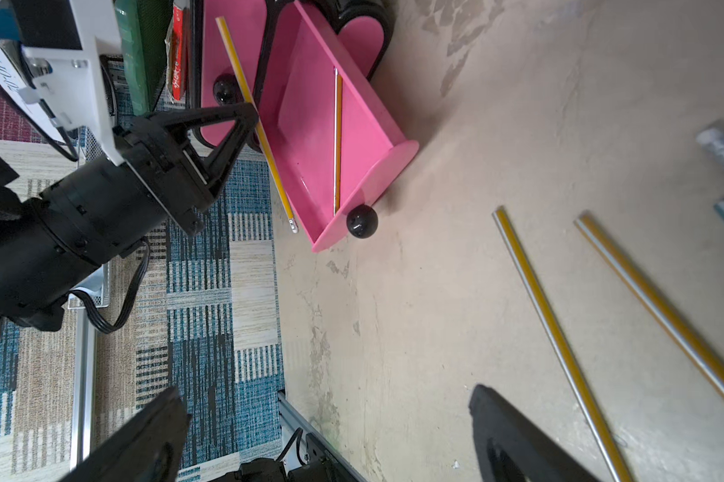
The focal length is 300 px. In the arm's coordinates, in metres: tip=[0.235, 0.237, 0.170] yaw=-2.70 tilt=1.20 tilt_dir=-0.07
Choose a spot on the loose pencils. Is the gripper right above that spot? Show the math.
Loose pencils: pixel (562, 342)
Going straight down, the gripper lands at: (600, 342)
Offset right in the image ≈ -0.017 m
Offset up in the image ≈ -0.005 m
Image right, in the arm's axes = (cos(yaw), sin(yaw)) = (cos(-2.70), sin(-2.70)) = (-0.904, -0.427)
Image up, in the arm's axes = (-sin(yaw), cos(yaw)) = (0.427, -0.904)
Move = offset right × image right + offset up × image up = -0.017 × (-0.904, -0.427) + (-0.005) × (0.427, -0.904) = (0.013, 0.012) m
Target = tip + move = (0.235, 0.237) + (0.013, 0.012) = (0.248, 0.249) m
Distance to move = √(0.013² + 0.012²) = 0.018 m
Lined up (within 0.02 m)? 0.018 < 0.02, so yes
